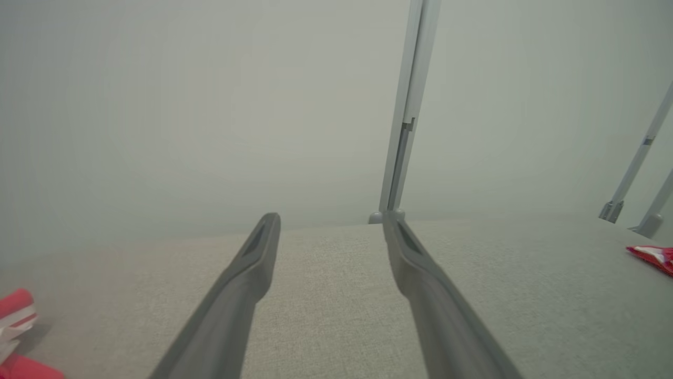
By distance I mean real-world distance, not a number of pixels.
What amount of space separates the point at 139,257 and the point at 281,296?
0.200 metres

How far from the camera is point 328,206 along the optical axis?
693 millimetres

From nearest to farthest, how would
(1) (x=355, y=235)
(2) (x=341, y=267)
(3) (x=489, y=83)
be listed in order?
1. (2) (x=341, y=267)
2. (1) (x=355, y=235)
3. (3) (x=489, y=83)

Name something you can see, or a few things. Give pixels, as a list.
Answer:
- cloth (13, 332)

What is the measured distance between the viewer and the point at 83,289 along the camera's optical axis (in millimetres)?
259

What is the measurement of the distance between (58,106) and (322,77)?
498mm

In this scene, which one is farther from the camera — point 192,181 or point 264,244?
point 192,181

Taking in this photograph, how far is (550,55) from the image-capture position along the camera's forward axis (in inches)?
26.39

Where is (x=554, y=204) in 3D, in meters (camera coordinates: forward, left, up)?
(0.933, -0.807, -0.015)

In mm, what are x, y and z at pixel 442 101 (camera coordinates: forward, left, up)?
(660, -271, 255)

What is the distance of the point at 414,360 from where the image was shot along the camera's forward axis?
20.7 centimetres

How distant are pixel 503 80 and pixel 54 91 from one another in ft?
3.238

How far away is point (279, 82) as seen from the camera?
53.5 centimetres

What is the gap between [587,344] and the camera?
0.226 m

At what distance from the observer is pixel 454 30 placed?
1.935ft

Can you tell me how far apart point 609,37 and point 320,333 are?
1083mm

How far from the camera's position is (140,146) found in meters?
0.512

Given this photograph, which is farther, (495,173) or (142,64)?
(495,173)
